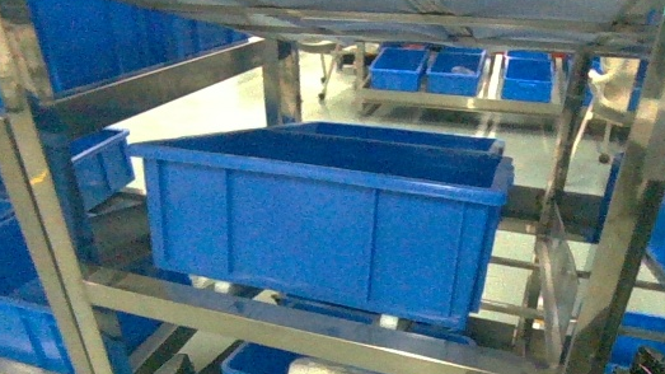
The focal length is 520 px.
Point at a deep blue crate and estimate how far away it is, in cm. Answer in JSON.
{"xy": [326, 219], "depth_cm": 60.6}
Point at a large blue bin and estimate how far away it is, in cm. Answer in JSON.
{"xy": [103, 168], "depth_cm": 156.8}
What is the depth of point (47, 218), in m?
0.660
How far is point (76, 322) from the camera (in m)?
0.769
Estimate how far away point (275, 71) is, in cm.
125.3
